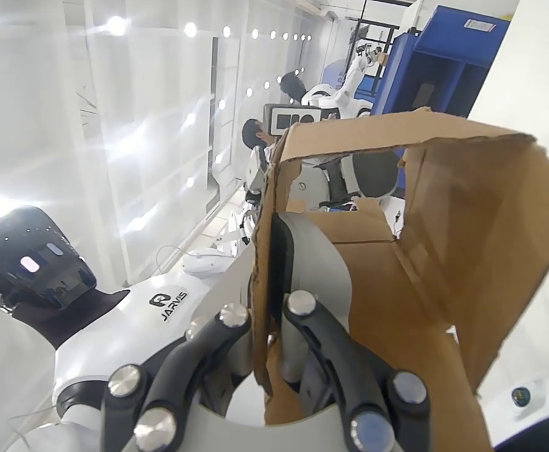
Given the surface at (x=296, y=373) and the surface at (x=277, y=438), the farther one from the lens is the surface at (x=296, y=373).
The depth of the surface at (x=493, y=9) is 2.31 m.
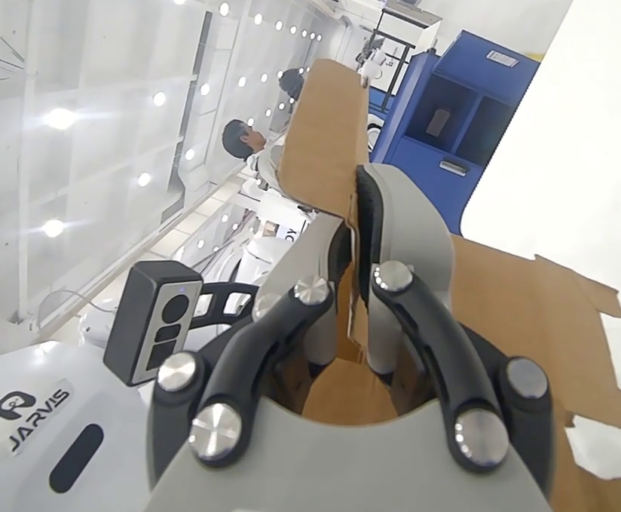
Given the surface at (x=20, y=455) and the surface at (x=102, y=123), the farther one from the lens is the surface at (x=102, y=123).
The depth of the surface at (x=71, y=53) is 3.65 m.
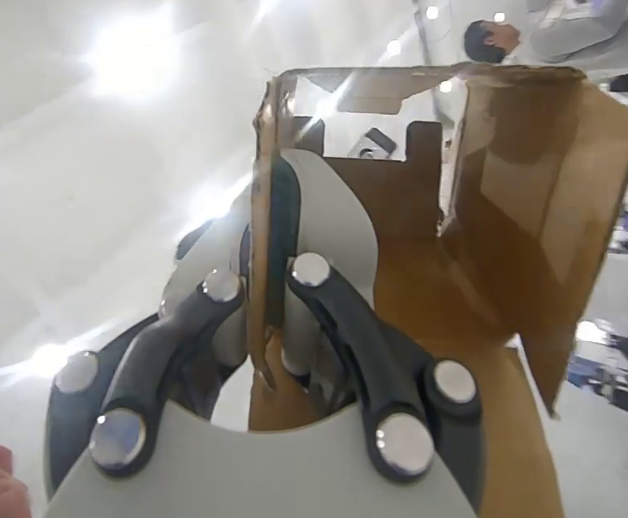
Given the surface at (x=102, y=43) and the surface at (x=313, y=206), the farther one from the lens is the surface at (x=102, y=43).
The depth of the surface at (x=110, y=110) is 3.32 m.
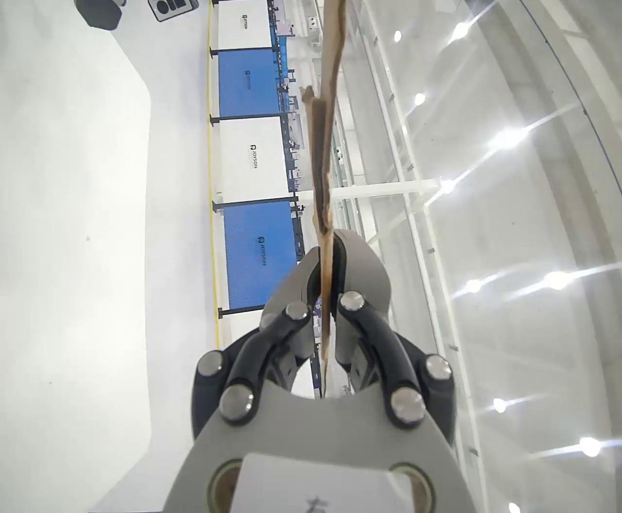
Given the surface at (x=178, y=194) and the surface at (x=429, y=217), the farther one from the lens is the surface at (x=429, y=217).
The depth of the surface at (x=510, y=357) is 3.70 m.
